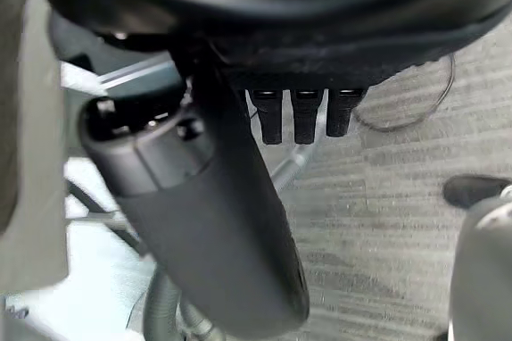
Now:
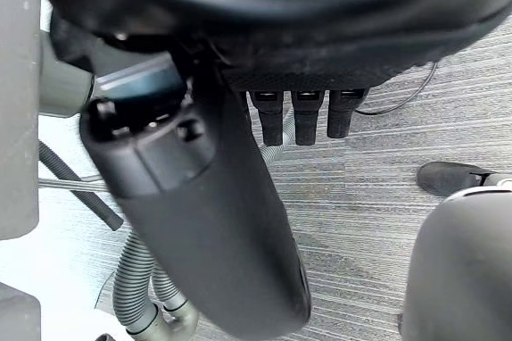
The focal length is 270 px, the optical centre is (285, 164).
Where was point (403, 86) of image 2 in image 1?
[420, 100]
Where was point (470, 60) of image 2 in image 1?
[489, 70]
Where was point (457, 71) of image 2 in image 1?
[475, 83]
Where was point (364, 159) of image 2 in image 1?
[385, 175]
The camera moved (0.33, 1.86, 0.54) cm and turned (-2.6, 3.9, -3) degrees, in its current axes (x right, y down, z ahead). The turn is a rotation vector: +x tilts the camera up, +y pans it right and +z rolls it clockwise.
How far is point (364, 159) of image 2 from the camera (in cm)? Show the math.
In image 1: (385, 175)
Lens distortion: small
Corrected for the turn = (385, 175) rotated by (2.6, -3.9, 3) degrees = (364, 167)
Disparity in y = 167 - 159 = 8 px, too small to triangulate
Depth ≈ 62.2 cm
